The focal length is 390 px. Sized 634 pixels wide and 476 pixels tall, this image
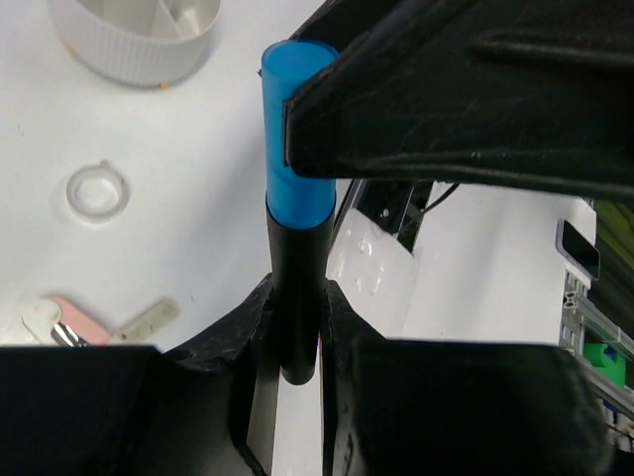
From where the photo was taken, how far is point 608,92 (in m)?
0.068

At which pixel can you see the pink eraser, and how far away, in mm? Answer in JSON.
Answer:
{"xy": [77, 322], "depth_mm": 322}

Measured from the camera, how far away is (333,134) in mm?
68

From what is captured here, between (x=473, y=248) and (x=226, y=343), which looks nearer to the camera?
(x=226, y=343)

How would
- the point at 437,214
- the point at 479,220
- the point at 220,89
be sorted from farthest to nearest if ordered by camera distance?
1. the point at 479,220
2. the point at 437,214
3. the point at 220,89

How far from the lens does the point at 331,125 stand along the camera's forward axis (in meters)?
0.067

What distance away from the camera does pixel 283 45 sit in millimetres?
74

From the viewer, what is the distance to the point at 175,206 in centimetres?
40.8

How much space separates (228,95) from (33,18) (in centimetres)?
19.7

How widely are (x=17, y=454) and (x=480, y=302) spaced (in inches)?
26.59

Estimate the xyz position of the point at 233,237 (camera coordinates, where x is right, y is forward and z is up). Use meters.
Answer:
(-0.093, 0.434, 0.005)

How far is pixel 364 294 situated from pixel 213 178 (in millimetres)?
236

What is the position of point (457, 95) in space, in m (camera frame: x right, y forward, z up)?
(0.024, 0.067, 0.025)

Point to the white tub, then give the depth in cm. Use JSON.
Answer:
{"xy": [139, 55], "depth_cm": 35.1}

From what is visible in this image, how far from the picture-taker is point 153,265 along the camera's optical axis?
0.385 metres

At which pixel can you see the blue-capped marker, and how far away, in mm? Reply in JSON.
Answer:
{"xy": [295, 178], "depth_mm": 79}

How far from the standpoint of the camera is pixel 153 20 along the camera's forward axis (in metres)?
0.363

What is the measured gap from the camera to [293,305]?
0.111 metres

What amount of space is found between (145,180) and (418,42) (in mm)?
388

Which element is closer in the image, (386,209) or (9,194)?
(9,194)
